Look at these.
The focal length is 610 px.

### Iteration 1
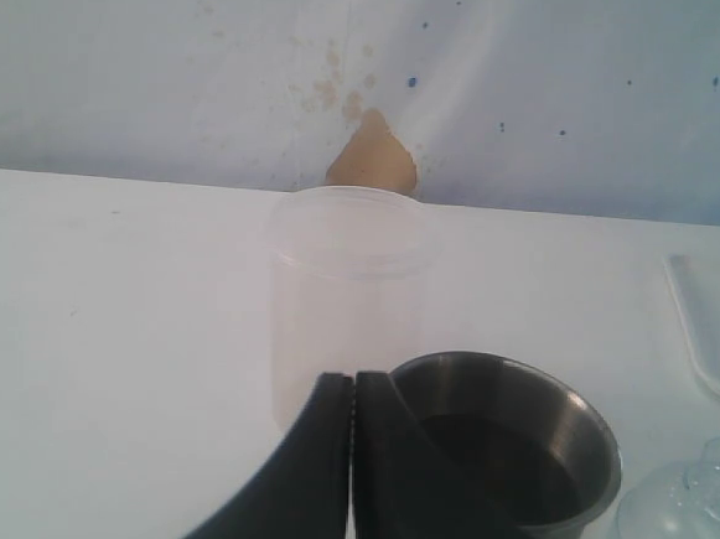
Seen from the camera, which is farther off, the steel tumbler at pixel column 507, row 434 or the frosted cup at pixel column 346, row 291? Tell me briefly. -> The frosted cup is further away.
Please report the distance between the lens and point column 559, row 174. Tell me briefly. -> Maybe 755 mm.

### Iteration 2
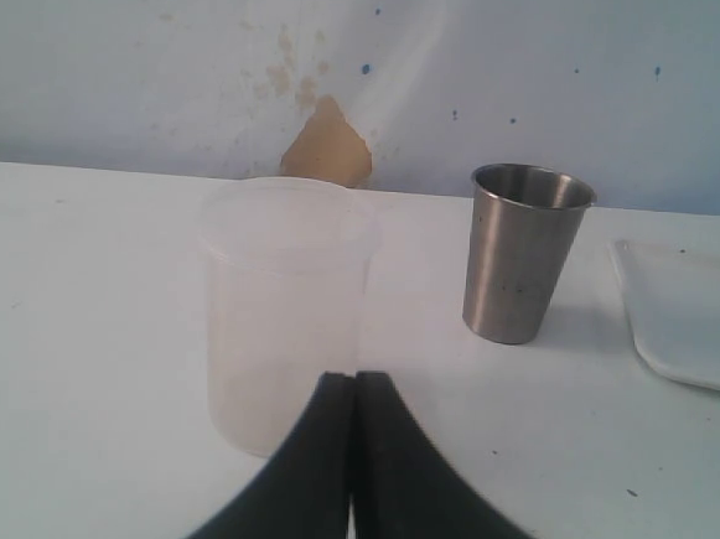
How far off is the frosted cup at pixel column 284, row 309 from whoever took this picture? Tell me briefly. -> I'd say 292 mm.

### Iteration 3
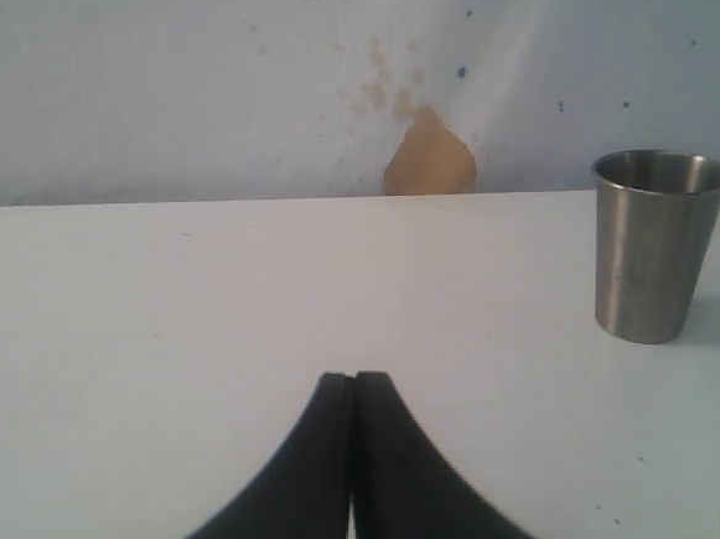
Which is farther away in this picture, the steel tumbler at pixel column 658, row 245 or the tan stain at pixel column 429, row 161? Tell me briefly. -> The tan stain is further away.
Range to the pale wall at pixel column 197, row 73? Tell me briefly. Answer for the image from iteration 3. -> Close to 740 mm.
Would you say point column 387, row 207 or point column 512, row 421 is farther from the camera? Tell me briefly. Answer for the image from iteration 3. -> Point column 387, row 207 is further away.
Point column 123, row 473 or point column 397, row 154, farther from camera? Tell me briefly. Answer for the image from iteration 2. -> Point column 397, row 154 lies farther out.
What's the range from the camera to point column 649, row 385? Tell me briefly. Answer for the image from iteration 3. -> The camera is 410 mm from point column 649, row 385.
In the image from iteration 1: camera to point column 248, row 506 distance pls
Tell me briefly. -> Looks like 72 mm.
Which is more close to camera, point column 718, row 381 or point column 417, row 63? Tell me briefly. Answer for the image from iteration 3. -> Point column 718, row 381 is nearer.
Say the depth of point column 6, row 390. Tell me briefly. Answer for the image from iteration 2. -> It's about 385 mm away.
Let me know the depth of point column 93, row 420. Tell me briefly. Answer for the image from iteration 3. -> 410 mm from the camera.
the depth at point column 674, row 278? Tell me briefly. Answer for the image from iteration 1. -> Its depth is about 575 mm.
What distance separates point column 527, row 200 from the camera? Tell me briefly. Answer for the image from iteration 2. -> It's roughly 485 mm from the lens.
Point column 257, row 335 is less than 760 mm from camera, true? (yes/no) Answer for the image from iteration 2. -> Yes.
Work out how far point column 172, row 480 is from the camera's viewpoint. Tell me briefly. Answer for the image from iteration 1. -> 338 mm or so.
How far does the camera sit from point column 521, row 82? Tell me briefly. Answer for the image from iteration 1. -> Point column 521, row 82 sits about 707 mm away.
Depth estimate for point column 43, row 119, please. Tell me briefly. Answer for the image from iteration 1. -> The depth is 720 mm.
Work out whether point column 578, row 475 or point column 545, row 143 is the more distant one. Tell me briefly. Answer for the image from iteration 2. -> Point column 545, row 143 is further.
